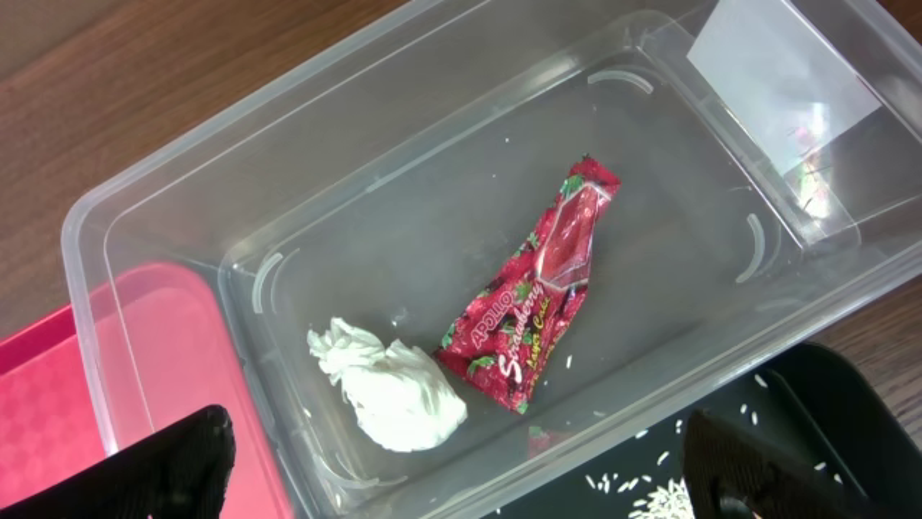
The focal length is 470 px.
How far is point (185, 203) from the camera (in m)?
0.225
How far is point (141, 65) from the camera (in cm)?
34.9
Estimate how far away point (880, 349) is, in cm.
22.9
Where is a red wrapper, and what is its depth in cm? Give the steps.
Pixel: (500, 339)
Opposite edges: (477, 387), (597, 161)
Apparent size = √((597 − 477)² + (387 − 161)²) = 256 px
Real size ≈ 13.4 cm
Depth = focal length × real size ÷ apparent size = 470 × 13.4 ÷ 256 = 24.6 cm
